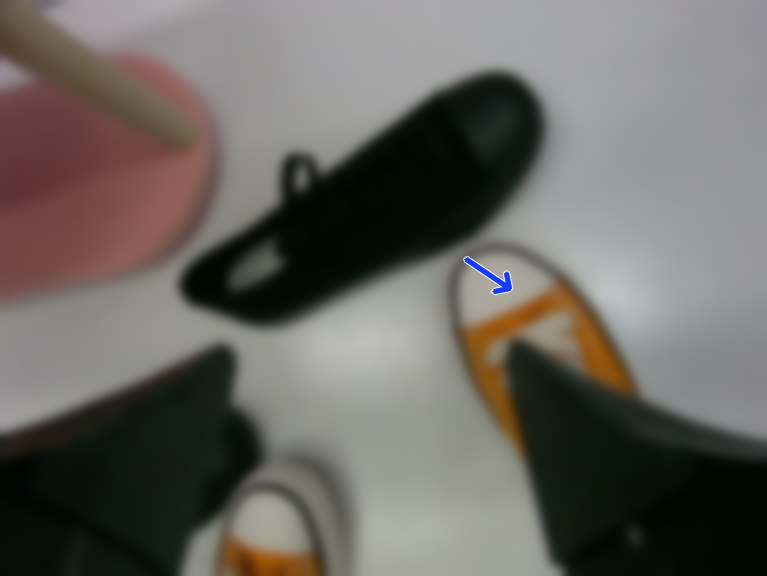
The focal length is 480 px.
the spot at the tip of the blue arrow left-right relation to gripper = Right.
